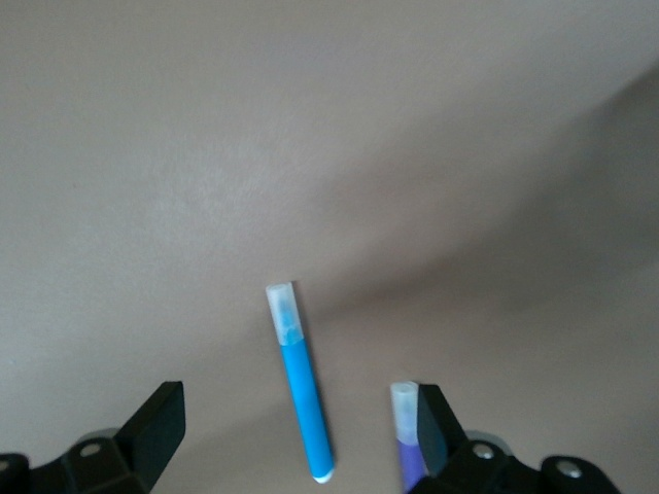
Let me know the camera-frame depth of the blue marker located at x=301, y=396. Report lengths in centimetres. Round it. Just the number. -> 24
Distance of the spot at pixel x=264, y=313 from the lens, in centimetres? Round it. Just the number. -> 24
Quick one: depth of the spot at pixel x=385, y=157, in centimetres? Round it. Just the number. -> 22
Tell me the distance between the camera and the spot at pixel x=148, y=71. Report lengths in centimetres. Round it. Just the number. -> 22
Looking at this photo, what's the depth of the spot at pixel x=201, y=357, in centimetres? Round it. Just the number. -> 25
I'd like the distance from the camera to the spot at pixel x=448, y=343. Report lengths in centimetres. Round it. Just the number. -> 24
